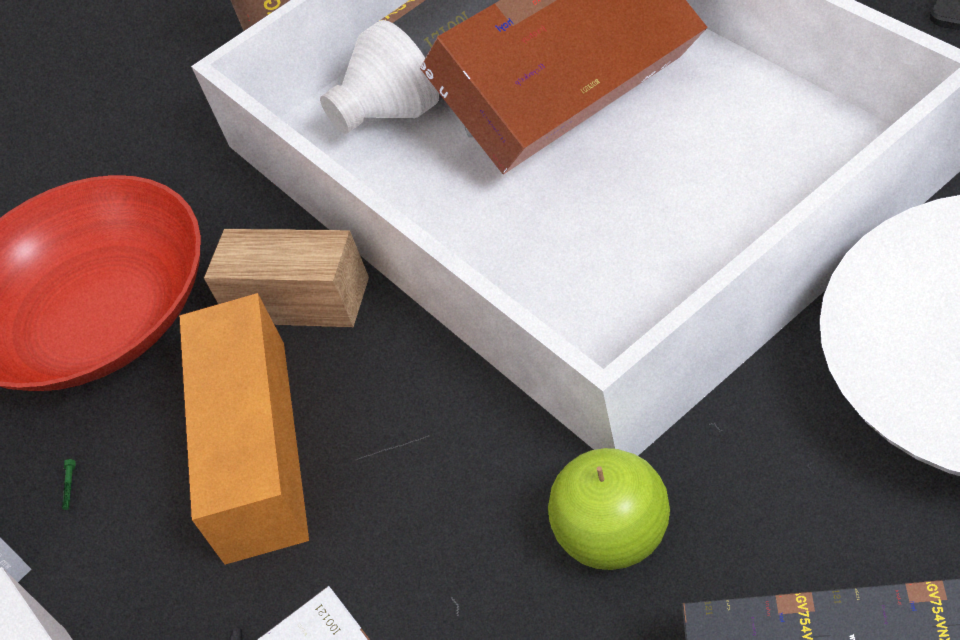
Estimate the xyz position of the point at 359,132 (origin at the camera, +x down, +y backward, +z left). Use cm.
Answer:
(-13.1, -89.9, 8.4)

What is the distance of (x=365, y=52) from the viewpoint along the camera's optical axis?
854mm

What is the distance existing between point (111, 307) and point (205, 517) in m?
0.226

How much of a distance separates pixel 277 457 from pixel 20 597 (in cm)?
14.3

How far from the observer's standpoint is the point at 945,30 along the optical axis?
85.1 cm

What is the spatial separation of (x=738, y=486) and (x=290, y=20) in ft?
1.475

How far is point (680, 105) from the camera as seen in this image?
33.54 inches

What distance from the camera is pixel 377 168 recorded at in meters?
0.872

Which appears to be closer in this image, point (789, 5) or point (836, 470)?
point (836, 470)

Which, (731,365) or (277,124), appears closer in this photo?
(731,365)

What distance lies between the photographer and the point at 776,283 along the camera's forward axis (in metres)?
0.694

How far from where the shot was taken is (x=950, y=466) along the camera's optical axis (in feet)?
1.990

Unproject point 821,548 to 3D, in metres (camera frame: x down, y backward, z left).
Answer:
(0.114, -0.640, -0.170)

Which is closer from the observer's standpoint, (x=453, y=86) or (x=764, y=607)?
(x=764, y=607)

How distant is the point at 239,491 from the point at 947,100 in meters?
0.440

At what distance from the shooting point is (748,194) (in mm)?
791

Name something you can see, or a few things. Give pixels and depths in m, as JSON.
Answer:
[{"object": "bowl", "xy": [91, 278], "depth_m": 0.859}]

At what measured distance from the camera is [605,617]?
2.099ft
